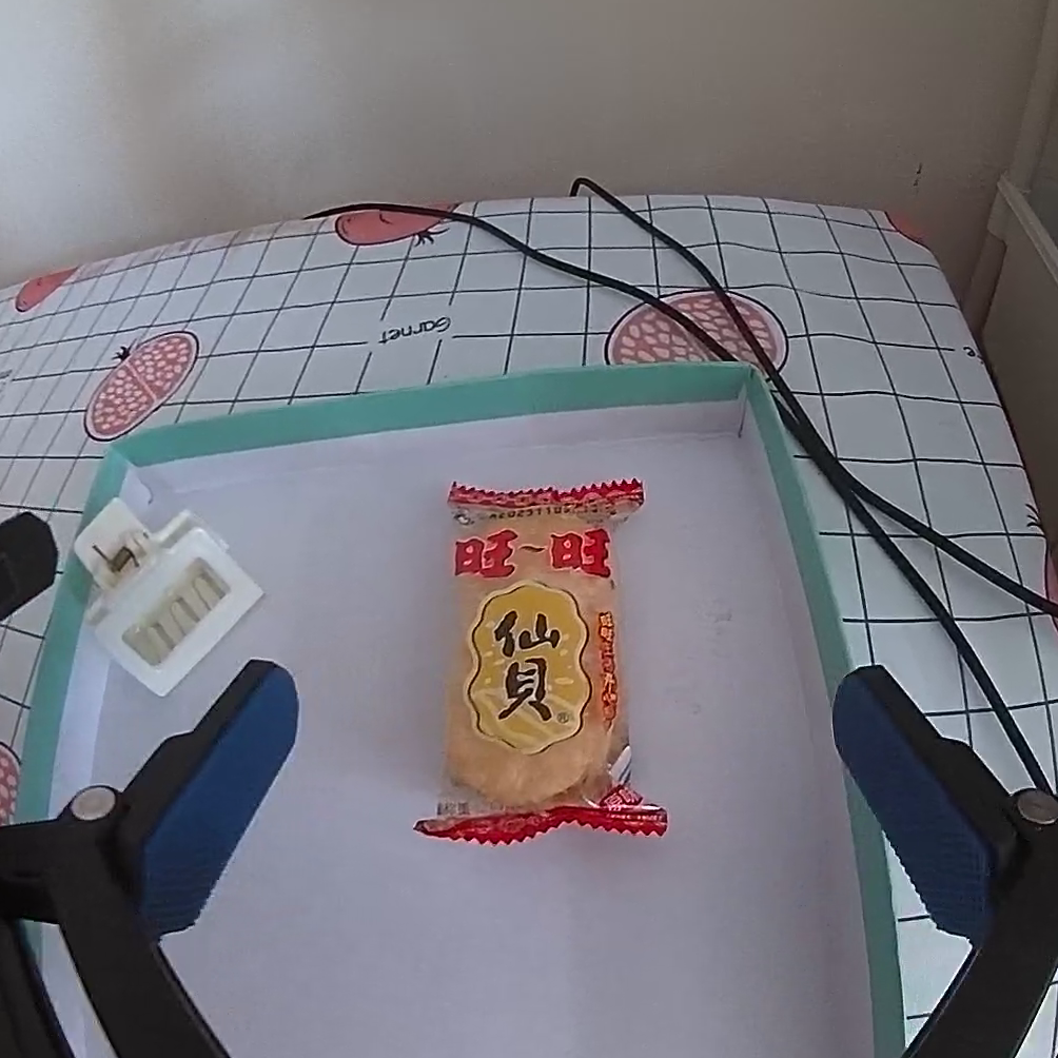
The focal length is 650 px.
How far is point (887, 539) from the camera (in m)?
0.182
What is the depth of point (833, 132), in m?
0.314
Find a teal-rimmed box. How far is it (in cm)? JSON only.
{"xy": [697, 383], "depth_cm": 19.5}
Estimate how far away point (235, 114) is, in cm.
33.6
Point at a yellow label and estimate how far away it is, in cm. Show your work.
Pixel: (527, 687)
Edge pixels: (472, 667), (582, 667)
Apparent span = 582 - 472 = 110 px
Real span ≈ 2.5 cm
Depth = focal length × real span / apparent span = 650 × 2.5 / 110 = 14.8 cm
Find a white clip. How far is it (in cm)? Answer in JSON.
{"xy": [170, 591], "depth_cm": 16.2}
